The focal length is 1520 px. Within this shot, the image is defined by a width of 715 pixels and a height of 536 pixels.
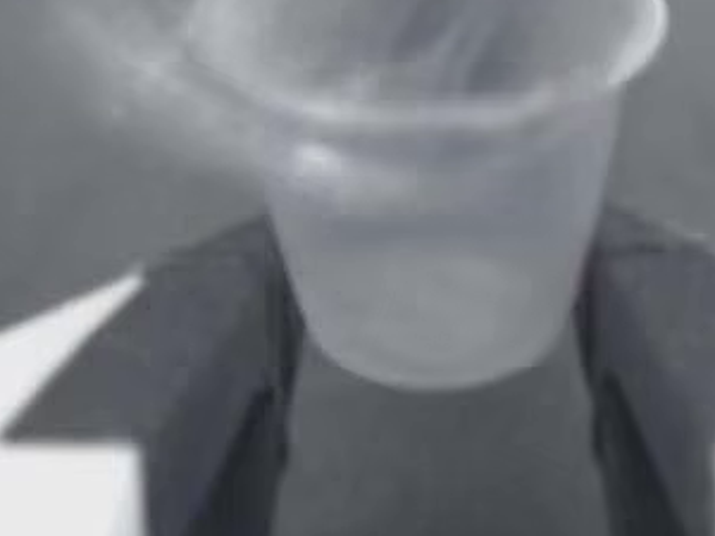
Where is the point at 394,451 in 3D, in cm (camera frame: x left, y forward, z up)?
(-0.9, 38.1, -4.5)

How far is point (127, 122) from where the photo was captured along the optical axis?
1.628 ft

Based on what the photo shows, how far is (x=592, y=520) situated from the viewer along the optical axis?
35.7 centimetres

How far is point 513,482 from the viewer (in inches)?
14.52

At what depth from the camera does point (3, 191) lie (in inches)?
18.86

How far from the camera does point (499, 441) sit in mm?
378

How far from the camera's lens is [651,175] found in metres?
0.442

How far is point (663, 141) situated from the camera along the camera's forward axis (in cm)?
45.3

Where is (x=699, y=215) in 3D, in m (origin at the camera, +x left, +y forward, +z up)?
(-0.097, 0.426, 0.015)

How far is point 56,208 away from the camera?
1.539 ft
